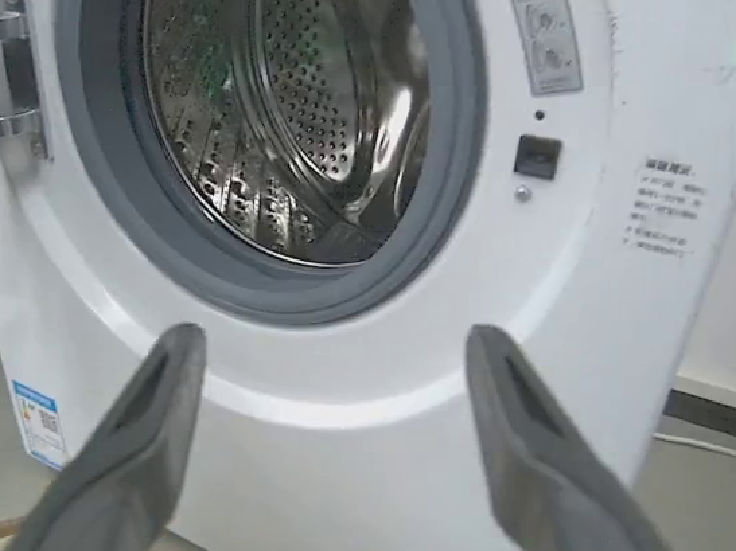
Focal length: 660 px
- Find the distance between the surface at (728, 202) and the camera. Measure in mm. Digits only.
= 322
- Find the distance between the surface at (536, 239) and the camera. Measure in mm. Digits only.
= 389
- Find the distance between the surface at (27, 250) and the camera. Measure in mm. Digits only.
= 586
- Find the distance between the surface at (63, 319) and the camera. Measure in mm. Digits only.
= 601
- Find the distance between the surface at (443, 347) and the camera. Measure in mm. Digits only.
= 444
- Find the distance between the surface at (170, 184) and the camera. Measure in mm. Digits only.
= 575
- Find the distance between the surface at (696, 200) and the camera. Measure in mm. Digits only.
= 327
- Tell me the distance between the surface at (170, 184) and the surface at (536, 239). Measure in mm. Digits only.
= 333
